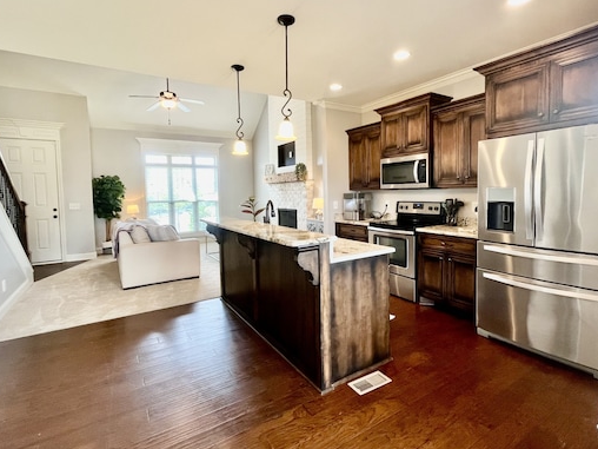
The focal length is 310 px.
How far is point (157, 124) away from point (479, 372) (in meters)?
8.41

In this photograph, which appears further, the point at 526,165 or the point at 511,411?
the point at 526,165

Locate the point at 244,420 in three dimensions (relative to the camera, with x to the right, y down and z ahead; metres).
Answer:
(-0.33, 1.18, 1.96)

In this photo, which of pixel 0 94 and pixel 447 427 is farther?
pixel 0 94

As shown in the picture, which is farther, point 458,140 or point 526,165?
point 458,140

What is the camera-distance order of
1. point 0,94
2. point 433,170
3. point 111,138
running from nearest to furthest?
point 433,170
point 0,94
point 111,138

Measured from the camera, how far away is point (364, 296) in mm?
2377

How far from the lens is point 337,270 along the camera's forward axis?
2.22 metres

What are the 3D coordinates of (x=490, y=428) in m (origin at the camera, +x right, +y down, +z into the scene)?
(1.11, 1.17, 1.84)

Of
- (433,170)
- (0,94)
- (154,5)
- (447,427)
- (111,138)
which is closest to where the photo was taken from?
(447,427)

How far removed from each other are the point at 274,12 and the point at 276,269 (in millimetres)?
2104

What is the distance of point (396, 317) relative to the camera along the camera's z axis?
3.43m

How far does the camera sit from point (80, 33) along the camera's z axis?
264 cm

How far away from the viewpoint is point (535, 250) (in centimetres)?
245

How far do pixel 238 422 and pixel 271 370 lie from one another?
56 cm

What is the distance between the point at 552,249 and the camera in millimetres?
2351

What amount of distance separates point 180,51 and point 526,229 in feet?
11.7

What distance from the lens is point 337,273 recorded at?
7.30ft

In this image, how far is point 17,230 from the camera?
523cm

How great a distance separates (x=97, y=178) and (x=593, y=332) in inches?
340

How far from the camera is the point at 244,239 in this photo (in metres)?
3.15

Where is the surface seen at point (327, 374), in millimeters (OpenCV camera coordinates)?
(204, 1040, 2232)

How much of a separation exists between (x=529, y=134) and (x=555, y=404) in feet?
6.28
